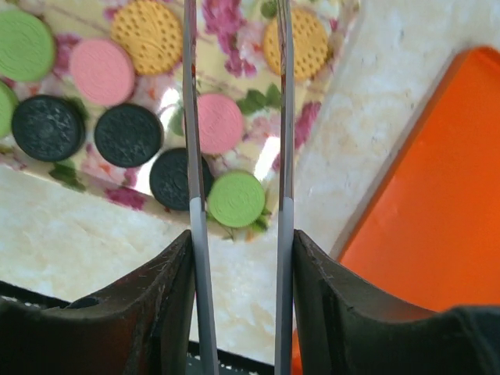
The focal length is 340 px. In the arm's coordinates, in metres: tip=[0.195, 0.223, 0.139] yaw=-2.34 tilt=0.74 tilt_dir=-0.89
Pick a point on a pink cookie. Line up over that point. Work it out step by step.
Pink cookie: pixel (220, 123)
Going straight down, the gripper lands at: (231, 195)
Error right in the image ~ -0.008 m
Error up in the image ~ 0.055 m
Image right, in the arm's axes = (cos(yaw), sin(yaw)) = (cos(-2.34), sin(-2.34)) = (-0.696, -0.718)
Image up, in the arm's axes = (-sin(yaw), cos(yaw)) = (0.718, -0.696)
Move = error right * image right + error up * image up = -0.008 * (-0.696, -0.718) + 0.055 * (0.718, -0.696) = (0.045, -0.033) m
New position = tip + move = (0.195, 0.223) + (0.045, -0.033) = (0.240, 0.190) m
Length of the move = sqrt(0.045**2 + (-0.033)**2) = 0.056 m
Lined up before the move (within 0.02 m)? 0.056 >= 0.02, so no
